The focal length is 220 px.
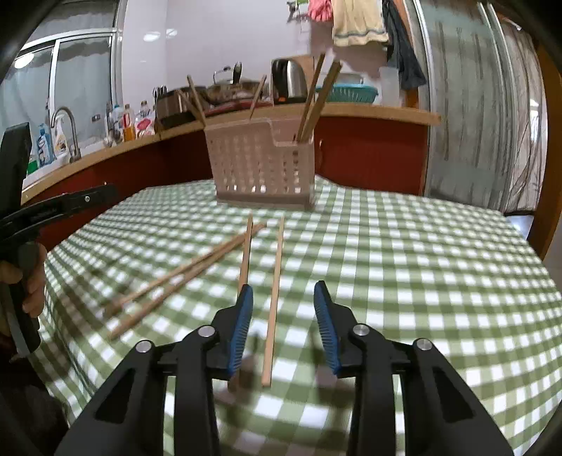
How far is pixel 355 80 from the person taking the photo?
2.476 feet

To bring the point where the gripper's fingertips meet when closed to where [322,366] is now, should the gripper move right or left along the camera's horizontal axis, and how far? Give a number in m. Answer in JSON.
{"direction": "right", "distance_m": 0.025}

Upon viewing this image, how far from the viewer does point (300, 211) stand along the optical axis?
1.095 feet

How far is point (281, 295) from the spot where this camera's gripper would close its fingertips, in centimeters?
6.0

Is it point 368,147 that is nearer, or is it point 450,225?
point 450,225

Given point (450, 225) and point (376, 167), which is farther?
point (376, 167)

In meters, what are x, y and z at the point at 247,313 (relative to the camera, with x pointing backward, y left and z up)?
(-0.107, 0.018, -0.040)

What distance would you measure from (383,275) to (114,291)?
0.998ft

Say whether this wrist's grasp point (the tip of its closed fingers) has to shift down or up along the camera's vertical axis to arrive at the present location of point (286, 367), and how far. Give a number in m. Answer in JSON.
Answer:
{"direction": "down", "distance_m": 0.052}

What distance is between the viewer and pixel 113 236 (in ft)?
1.05

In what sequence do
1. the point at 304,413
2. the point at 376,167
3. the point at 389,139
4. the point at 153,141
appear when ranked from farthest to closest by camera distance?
the point at 153,141
the point at 376,167
the point at 389,139
the point at 304,413

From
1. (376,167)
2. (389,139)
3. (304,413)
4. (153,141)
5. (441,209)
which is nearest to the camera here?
(304,413)

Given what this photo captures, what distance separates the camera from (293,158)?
30.1 centimetres

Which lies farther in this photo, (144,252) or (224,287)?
(144,252)

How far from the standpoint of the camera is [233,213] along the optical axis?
35.0 centimetres

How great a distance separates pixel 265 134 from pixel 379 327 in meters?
0.28

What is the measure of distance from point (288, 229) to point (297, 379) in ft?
0.66

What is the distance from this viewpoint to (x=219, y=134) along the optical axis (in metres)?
0.32

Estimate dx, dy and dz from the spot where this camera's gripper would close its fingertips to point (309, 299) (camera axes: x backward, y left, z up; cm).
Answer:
(-5.1, -2.2, -1.9)

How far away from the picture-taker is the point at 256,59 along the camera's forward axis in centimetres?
98.3

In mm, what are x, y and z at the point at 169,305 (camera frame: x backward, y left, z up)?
(-179, 109, -67)

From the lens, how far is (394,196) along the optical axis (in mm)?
366

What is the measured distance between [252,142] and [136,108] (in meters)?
1.28

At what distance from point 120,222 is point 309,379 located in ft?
1.55

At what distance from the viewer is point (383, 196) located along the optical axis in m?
0.37

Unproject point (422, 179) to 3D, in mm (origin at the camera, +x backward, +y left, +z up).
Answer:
(-569, -449, 182)

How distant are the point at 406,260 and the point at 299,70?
0.84 meters
